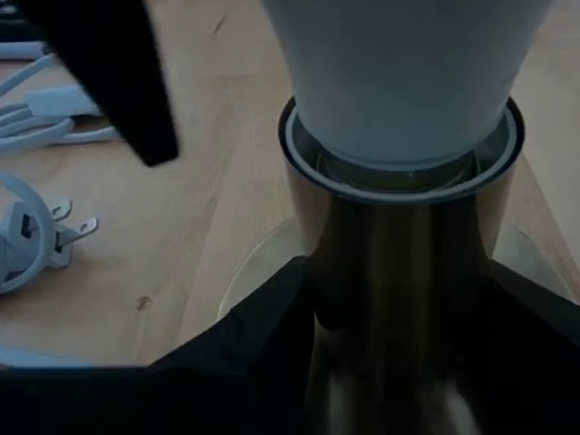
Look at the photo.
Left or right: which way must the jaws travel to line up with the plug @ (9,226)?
Left.
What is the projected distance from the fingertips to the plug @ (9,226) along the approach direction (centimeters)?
Roughly 4 centimeters.
